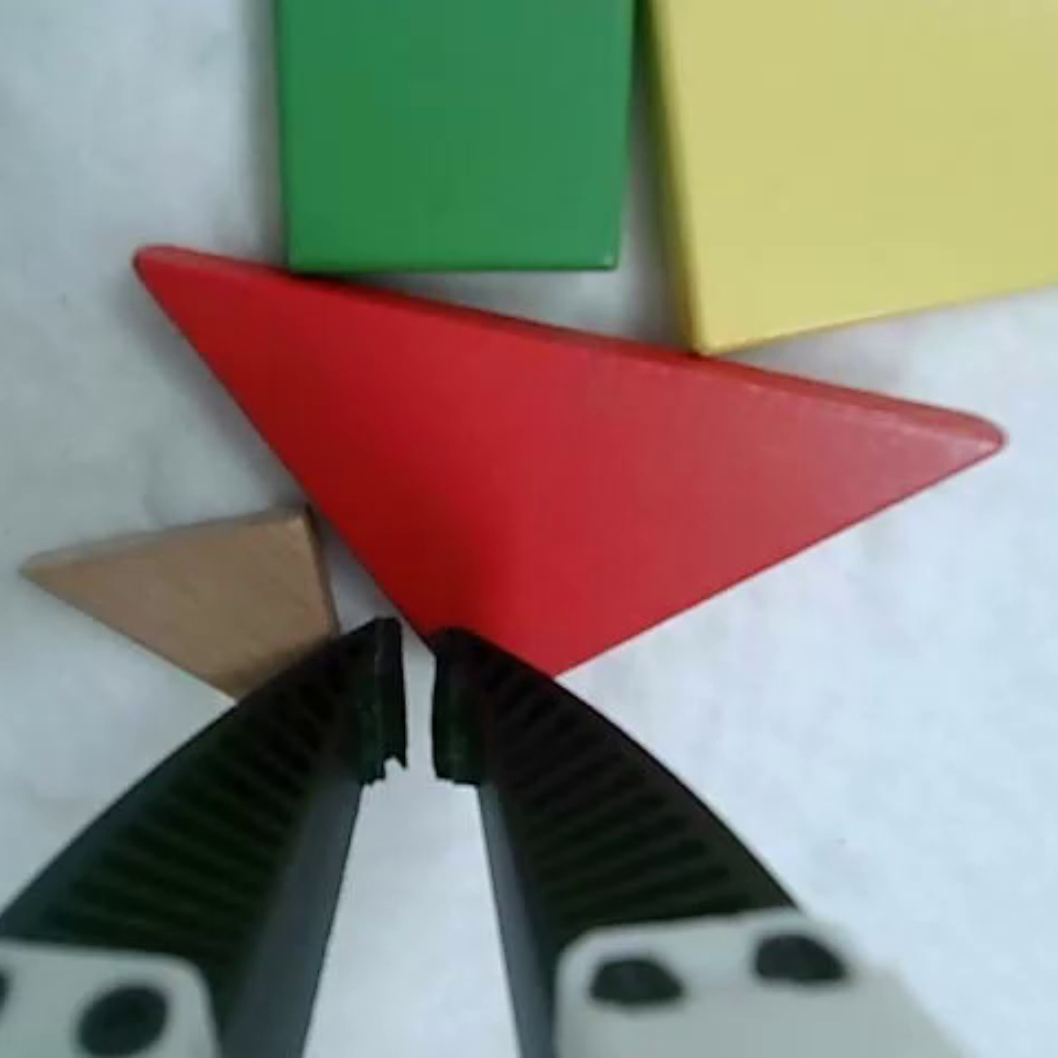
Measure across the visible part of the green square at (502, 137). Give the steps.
Physical span ~ 3.3 cm
Endpoints: (278, 137), (629, 137)
Span in the image = 629 - 278 = 351 px
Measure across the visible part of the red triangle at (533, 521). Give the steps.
Physical span ~ 3.7 cm
Endpoints: (508, 646), (573, 331)
Span in the image = sqrt((573 - 508)**2 + (646 - 331)**2) = 322 px
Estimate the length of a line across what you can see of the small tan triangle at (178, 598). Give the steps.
Physical span ~ 1.9 cm
Endpoints: (166, 529), (192, 674)
Span in the image = sqrt((192 - 166)**2 + (674 - 529)**2) = 147 px
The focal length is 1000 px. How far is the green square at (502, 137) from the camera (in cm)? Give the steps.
Distance from the camera = focal length * physical span / span in the image = 1000 * 3.3 / 351 = 9.4 cm
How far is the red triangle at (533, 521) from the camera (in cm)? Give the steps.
Distance from the camera = focal length * physical span / span in the image = 1000 * 3.7 / 322 = 11.5 cm
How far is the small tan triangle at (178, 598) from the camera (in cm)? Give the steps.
Distance from the camera = focal length * physical span / span in the image = 1000 * 1.9 / 147 = 12.9 cm
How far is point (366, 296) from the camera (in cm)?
10.5
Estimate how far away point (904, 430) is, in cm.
10.2
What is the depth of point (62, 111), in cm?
10.6
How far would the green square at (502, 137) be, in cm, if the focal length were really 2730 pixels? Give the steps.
Distance from the camera = focal length * physical span / span in the image = 2730 * 3.3 / 351 = 25.7 cm
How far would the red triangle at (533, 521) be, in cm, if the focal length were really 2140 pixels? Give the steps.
Distance from the camera = focal length * physical span / span in the image = 2140 * 3.7 / 322 = 24.6 cm
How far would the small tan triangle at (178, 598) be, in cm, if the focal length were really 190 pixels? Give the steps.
Distance from the camera = focal length * physical span / span in the image = 190 * 1.9 / 147 = 2.5 cm
